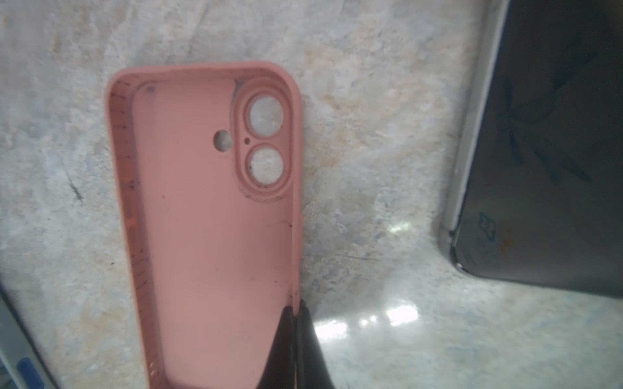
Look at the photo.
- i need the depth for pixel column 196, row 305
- 4.2 inches
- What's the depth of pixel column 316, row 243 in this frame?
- 3.6 inches
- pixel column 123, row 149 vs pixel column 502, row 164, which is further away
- Pixel column 123, row 149
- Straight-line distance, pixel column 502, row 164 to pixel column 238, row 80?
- 3.7 inches
